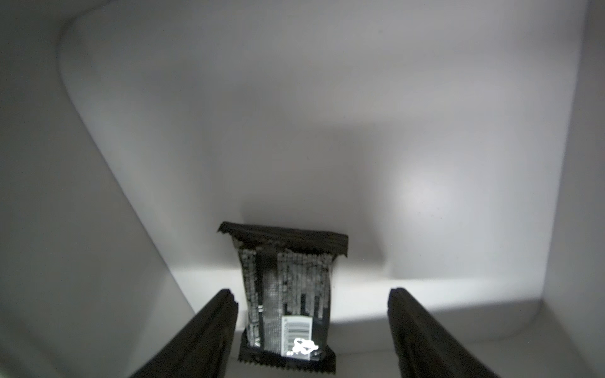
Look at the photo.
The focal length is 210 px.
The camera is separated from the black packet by 9.3cm.
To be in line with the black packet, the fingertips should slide 0.8cm left.
